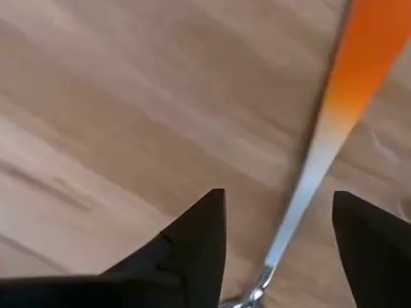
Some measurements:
Relative to the camera, the orange-handled fork near (379, 24) sits at a depth of 8.4 centimetres.
The estimated distance from the surface at (151, 57) to the orange-handled fork near (379, 24) is 6.4 centimetres.
Of the surface at (116, 295) and the surface at (132, 231), the one in front from the camera's view is the surface at (116, 295).
Comparing how far the surface at (74, 200) and the surface at (151, 57) are from the camera, the farther is the surface at (74, 200).
The direct distance between the surface at (37, 130) and the surface at (116, 295) works out to 10.6 centimetres.
